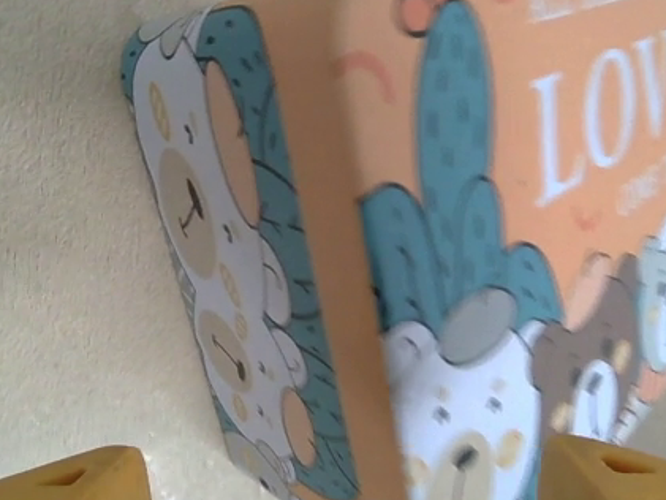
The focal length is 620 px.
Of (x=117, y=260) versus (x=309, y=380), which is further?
(x=117, y=260)

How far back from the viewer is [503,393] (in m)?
0.120

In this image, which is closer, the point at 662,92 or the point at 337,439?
the point at 337,439

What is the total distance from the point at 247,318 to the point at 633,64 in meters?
0.102

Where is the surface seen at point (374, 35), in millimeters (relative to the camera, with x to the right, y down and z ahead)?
(6, -29, 83)

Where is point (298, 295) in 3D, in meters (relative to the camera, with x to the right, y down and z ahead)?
(-0.006, 0.008, 0.110)

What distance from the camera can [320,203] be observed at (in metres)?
0.094

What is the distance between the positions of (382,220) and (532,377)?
59 mm

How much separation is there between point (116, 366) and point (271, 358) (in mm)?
42

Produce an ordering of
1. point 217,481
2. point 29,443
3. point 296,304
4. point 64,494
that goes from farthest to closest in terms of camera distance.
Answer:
point 217,481
point 29,443
point 296,304
point 64,494

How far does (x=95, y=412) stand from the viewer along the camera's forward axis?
142 millimetres

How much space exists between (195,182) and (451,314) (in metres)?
0.057

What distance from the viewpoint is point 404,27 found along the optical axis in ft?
0.283

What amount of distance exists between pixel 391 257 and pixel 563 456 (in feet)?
0.117

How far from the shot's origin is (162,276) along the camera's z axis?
5.85 inches

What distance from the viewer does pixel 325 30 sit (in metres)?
0.081

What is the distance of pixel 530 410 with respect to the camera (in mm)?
128

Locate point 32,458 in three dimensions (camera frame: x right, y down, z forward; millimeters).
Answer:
(-66, 45, 134)

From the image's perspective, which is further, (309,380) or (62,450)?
(62,450)

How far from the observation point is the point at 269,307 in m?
0.119

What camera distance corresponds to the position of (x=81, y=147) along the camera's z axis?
131 mm

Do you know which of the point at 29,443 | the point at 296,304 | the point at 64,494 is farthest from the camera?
the point at 29,443
